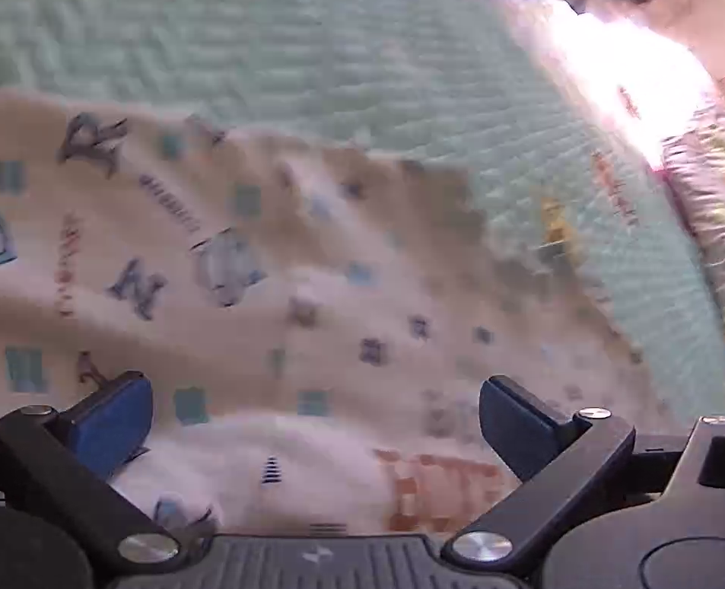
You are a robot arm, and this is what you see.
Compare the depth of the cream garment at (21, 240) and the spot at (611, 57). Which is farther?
the spot at (611, 57)
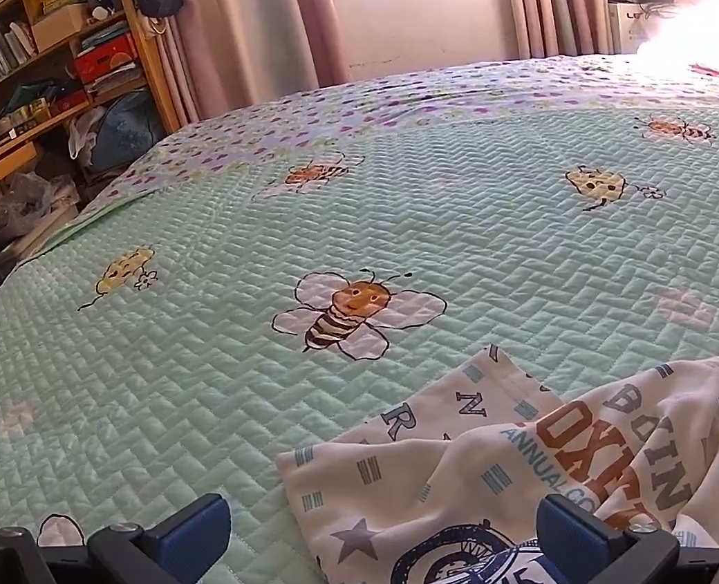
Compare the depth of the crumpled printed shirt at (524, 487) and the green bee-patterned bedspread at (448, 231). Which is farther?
the green bee-patterned bedspread
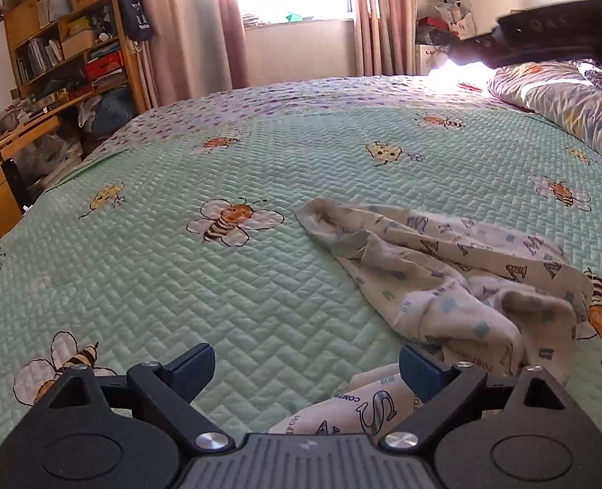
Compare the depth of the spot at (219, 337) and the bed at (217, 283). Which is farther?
the bed at (217, 283)
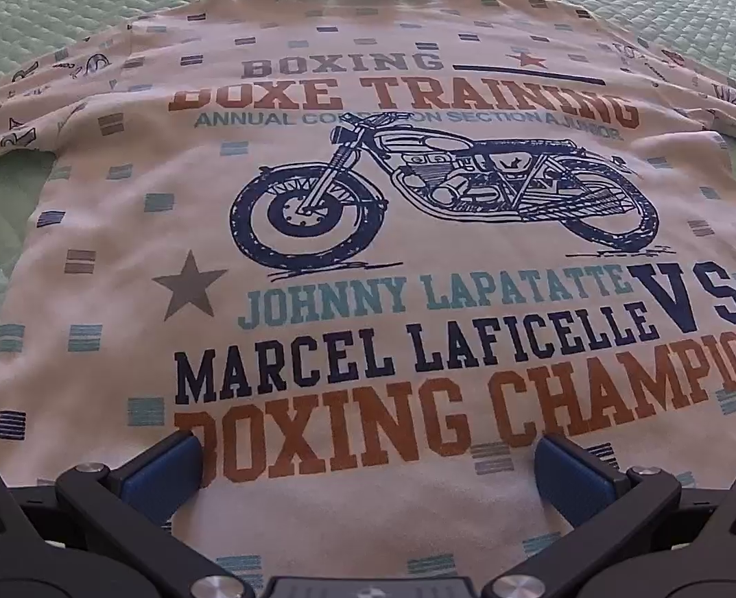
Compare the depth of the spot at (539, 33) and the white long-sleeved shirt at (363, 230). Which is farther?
the spot at (539, 33)
